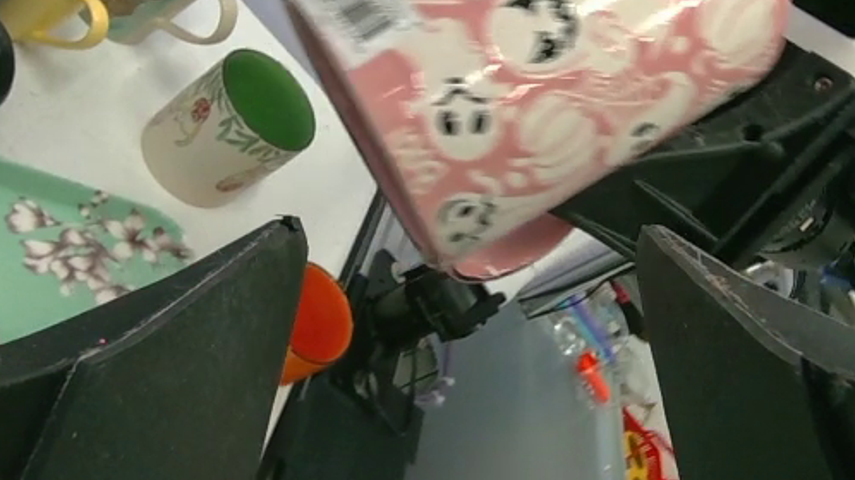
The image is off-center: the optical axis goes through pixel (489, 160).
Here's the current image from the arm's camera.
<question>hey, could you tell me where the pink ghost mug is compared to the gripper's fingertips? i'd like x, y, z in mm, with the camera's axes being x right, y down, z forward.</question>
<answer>(9, -42, 3)</answer>
